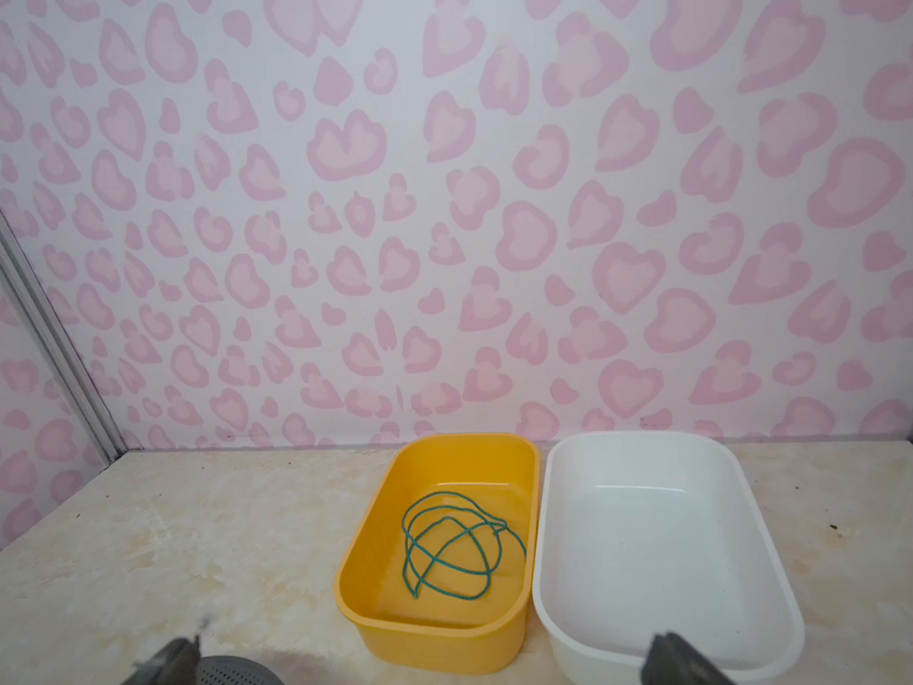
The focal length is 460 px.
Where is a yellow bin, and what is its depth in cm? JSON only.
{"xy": [440, 633], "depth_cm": 32.6}
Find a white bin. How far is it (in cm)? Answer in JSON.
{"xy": [654, 553], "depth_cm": 41.9}
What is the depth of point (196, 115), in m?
0.570
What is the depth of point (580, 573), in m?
0.418
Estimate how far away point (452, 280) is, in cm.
57.3
